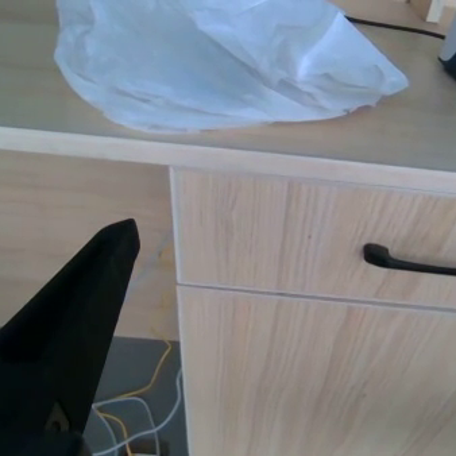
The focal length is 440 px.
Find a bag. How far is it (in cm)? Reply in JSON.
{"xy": [220, 61], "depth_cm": 28.4}
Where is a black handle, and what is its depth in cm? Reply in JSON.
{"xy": [426, 269], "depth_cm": 35.9}
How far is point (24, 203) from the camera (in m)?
0.95
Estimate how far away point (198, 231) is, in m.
0.35
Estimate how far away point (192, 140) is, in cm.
30.2
